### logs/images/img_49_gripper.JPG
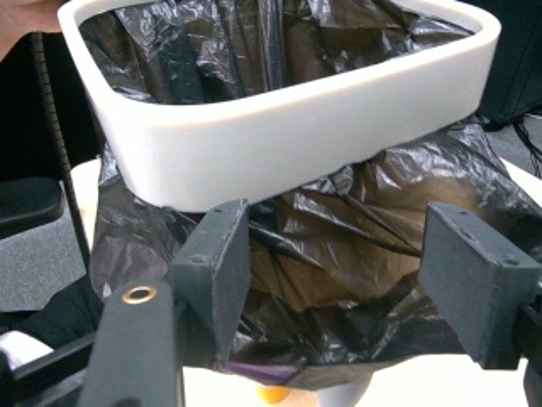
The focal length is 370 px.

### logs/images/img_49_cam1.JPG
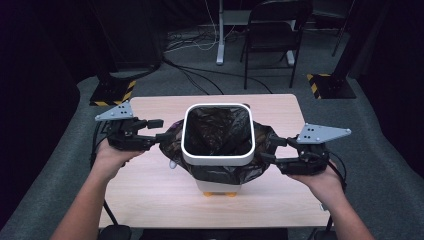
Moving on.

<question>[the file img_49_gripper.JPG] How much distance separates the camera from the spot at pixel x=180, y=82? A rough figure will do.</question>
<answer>24 centimetres</answer>
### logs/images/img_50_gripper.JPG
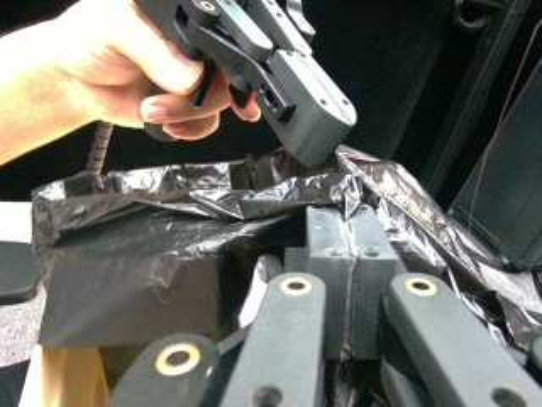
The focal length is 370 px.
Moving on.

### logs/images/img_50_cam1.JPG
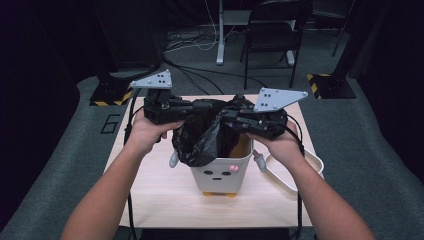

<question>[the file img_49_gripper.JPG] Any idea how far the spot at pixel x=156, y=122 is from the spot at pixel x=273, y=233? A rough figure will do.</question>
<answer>5 centimetres</answer>
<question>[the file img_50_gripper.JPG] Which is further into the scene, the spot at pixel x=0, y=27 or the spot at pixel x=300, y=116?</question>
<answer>The spot at pixel x=0, y=27</answer>
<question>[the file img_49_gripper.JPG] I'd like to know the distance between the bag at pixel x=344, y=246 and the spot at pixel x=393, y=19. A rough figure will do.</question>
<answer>14 centimetres</answer>
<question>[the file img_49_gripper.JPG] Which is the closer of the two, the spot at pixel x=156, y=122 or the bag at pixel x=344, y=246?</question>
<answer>The spot at pixel x=156, y=122</answer>
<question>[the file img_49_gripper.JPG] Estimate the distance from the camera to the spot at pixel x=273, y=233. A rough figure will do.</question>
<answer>13 centimetres</answer>
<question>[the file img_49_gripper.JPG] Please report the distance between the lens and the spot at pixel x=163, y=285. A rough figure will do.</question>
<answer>7 centimetres</answer>
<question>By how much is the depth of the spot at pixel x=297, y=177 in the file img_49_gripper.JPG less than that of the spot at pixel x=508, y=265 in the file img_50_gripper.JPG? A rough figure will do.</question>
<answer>154 centimetres</answer>
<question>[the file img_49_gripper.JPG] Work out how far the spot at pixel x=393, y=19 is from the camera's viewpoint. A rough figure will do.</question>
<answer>20 centimetres</answer>
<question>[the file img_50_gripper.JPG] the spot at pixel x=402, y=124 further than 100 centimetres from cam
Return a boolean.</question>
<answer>True</answer>
